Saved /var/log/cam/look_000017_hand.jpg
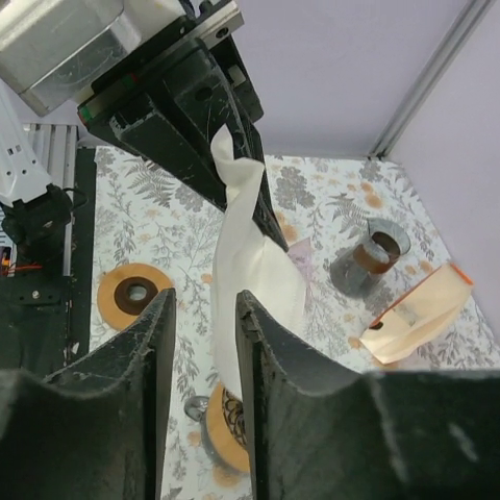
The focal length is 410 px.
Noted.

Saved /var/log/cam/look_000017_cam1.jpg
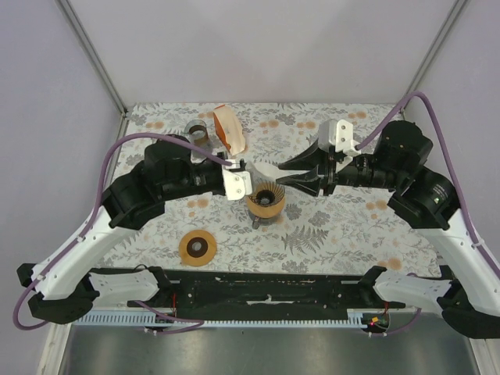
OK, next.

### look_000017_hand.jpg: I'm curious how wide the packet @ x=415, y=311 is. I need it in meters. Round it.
Measured across, the packet @ x=415, y=311 comes to 0.07m.

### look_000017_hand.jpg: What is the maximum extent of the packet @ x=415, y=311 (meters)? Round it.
Taking its longest dimension, the packet @ x=415, y=311 measures about 0.18m.

